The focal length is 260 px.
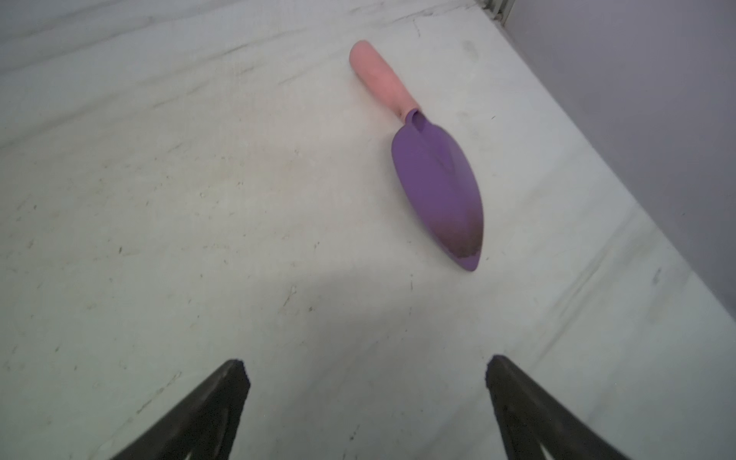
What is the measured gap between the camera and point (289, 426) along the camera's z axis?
0.127m

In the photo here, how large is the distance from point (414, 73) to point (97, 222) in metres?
0.288

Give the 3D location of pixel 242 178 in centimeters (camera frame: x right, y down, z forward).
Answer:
(-9.0, -3.3, 19.3)

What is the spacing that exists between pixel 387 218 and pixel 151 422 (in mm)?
163

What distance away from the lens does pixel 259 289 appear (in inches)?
6.16

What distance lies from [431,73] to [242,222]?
0.234 m

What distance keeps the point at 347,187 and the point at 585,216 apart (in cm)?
18.5

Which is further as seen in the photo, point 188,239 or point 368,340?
point 188,239

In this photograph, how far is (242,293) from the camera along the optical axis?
155 mm

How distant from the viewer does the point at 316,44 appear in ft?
0.928

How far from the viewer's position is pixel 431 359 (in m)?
0.146

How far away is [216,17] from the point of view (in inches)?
11.60

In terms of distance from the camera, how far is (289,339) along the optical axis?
0.145m

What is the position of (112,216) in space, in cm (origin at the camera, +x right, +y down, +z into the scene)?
(-16.7, -0.6, 17.2)

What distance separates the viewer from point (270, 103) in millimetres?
234

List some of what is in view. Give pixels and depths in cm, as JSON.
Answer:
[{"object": "purple trowel", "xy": [438, 183], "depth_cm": 17.5}]

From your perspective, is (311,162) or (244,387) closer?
(244,387)

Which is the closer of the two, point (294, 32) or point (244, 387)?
point (244, 387)
